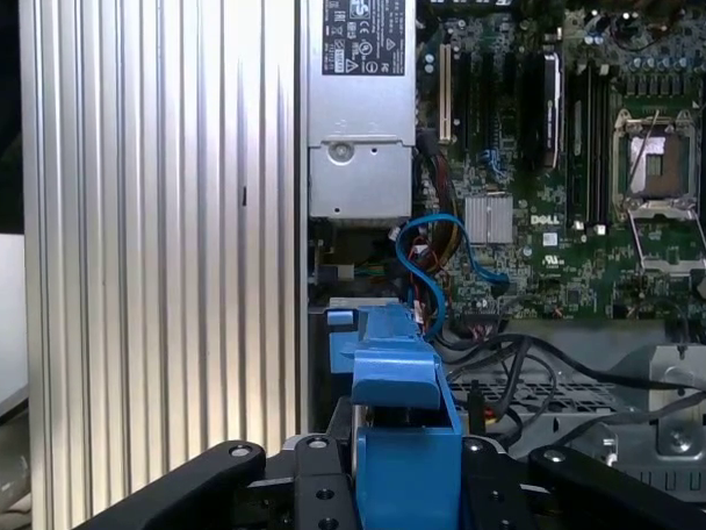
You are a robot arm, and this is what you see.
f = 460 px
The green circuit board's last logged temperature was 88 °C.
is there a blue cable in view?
Yes, there's a blue cable.
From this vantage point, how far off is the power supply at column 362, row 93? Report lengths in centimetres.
27.9 cm
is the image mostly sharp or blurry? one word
Sharp
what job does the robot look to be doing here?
It seems to be working on taking apart or servicing an open desktop computer.
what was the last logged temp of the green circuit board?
The green circuit board's last logged temperature was 88 °C.
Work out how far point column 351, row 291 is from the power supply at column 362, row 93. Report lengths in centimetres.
14.8 cm
